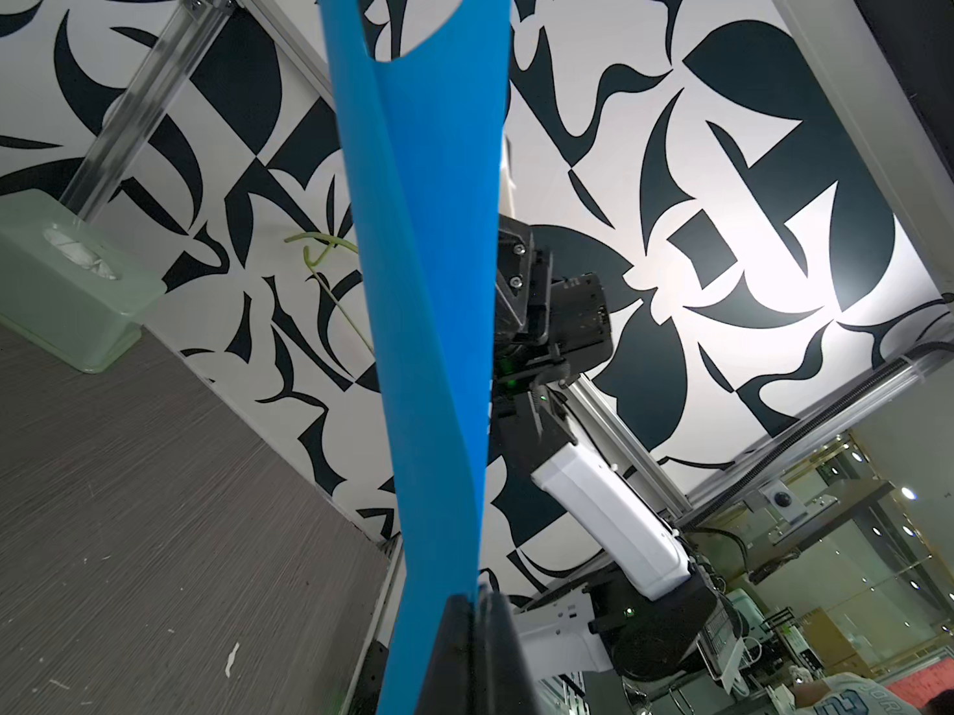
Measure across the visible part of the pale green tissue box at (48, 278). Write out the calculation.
Real span ~ 15.4 cm
Edges: (16, 331), (83, 222)
Span in pixels = sqrt((83 - 16)**2 + (331 - 222)**2) = 128 px
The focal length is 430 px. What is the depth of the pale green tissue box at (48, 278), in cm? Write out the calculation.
Depth = focal length * real span / span in pixels = 430 * 15.4 / 128 = 51.7 cm
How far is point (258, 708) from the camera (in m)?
0.484
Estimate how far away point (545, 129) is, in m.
0.624
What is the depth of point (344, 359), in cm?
74.9
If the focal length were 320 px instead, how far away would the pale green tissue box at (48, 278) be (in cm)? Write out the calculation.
Depth = focal length * real span / span in pixels = 320 * 15.4 / 128 = 38.5 cm
